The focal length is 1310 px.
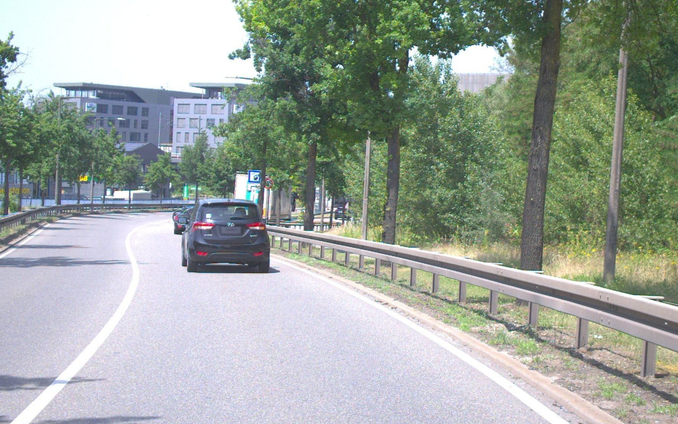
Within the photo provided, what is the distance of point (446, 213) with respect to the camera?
4761 cm

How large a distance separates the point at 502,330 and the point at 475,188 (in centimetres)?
3152

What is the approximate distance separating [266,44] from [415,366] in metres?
28.8

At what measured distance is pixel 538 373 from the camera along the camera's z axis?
1126 centimetres

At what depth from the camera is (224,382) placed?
1097cm

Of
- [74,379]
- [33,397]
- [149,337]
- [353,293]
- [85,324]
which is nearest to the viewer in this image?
[33,397]

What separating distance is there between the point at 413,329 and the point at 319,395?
5474mm

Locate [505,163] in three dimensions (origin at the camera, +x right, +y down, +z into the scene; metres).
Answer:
(6.37, -1.85, 50.17)

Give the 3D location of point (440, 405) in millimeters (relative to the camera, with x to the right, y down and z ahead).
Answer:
(753, 1429, 9781)

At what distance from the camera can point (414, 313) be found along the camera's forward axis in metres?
17.7

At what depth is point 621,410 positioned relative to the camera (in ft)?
30.3

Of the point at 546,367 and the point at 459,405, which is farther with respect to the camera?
the point at 546,367

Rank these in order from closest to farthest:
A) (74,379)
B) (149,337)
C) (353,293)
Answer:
(74,379) → (149,337) → (353,293)

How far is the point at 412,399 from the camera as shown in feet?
33.3

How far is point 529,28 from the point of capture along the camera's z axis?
682 inches

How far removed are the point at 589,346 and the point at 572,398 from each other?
276 cm

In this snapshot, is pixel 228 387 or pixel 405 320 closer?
pixel 228 387

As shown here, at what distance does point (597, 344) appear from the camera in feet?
41.8

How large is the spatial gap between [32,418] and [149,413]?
2.77 feet

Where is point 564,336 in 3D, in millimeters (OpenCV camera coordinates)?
(2446, 1336, 14232)

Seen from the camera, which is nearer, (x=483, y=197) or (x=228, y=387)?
(x=228, y=387)

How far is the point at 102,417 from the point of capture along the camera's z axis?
9.17m

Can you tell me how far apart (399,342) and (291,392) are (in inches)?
152
